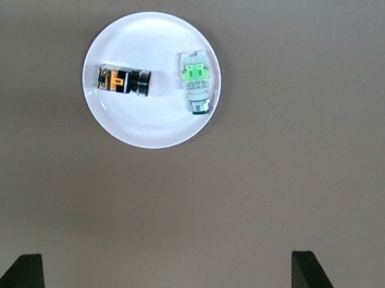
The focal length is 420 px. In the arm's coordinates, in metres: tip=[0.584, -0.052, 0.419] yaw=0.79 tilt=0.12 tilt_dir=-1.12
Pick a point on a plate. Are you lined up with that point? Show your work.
Plate: at (149, 128)
Spot straight below the gripper: (195, 83)
Gap right in the image ≈ -0.066 m
Gap up in the image ≈ -0.068 m
Image right, in the arm's axes = (cos(yaw), sin(yaw)) = (cos(0.79), sin(0.79)) = (0.704, 0.710)
Image up, in the arm's axes = (-sin(yaw), cos(yaw)) = (-0.710, 0.704)
Move = gap right · image right + gap up · image up = -0.066 · (0.704, 0.710) + (-0.068) · (-0.710, 0.704) = (0.002, -0.095) m
Target = tip + move = (0.584, -0.052) + (0.002, -0.095) = (0.586, -0.147) m
Distance to move = √(0.002² + (-0.095)²) = 0.095 m
Lined up (within 0.02 m)? 0.095 ≥ 0.02, so no
